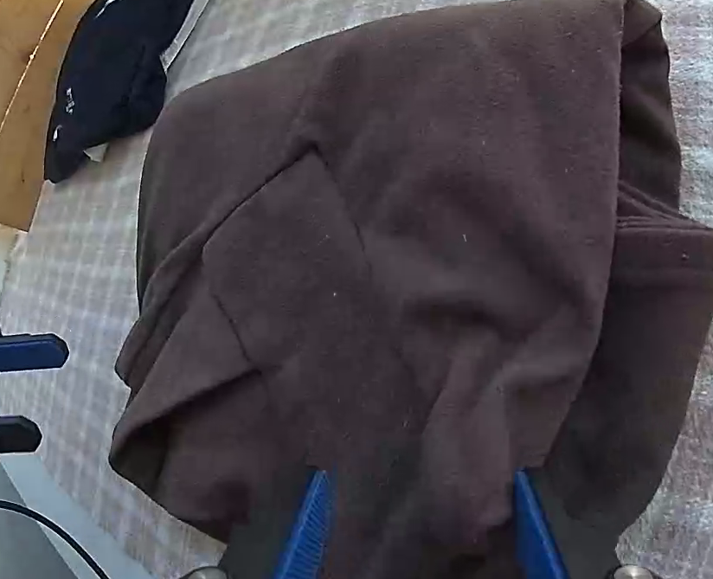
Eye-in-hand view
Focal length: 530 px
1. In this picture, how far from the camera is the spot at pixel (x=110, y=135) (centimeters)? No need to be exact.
roughly 52cm
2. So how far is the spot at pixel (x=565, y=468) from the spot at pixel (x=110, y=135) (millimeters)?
roughly 545mm
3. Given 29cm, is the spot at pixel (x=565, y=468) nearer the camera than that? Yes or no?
yes
